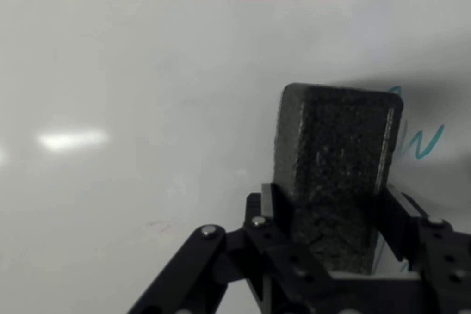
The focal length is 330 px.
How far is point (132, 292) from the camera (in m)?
0.19
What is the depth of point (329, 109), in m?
0.14
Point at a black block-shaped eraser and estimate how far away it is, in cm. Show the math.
Location: (342, 149)
Edges: (273, 166), (384, 185)
Size in the image = sqrt((384 - 273)^2 + (185 - 166)^2) = 113 px
Real size: about 5.2 cm
Depth = focal length * real size / size in the image = 330 * 5.2 / 113 = 15.2 cm
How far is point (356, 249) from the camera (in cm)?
15.3
